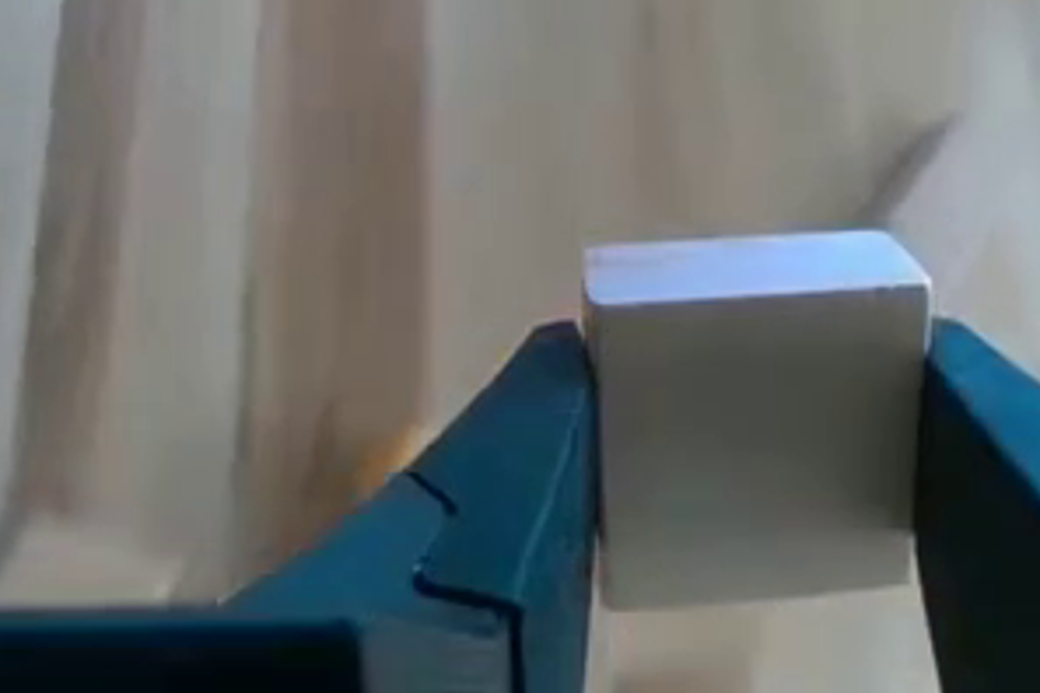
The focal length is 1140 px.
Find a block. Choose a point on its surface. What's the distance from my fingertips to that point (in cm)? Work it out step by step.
Where the fingertips would meet: at (742, 375), depth ≈ 10.9 cm
Block: at (754, 334), depth ≈ 10.1 cm
Forward = object depth - fingertip depth = 10.1 - 10.9 = -0.8 cm
Right of the fingertips ≈ 0.0 cm
Down from the fingertips ≈ -0.5 cm
Straight-line distance = √(forward² + right² + down²) = √((-0.8)² + 0.0² + (-0.5)²) = 0.9 cm
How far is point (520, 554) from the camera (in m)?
0.064
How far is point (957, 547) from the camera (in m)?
0.085
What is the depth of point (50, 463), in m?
0.234
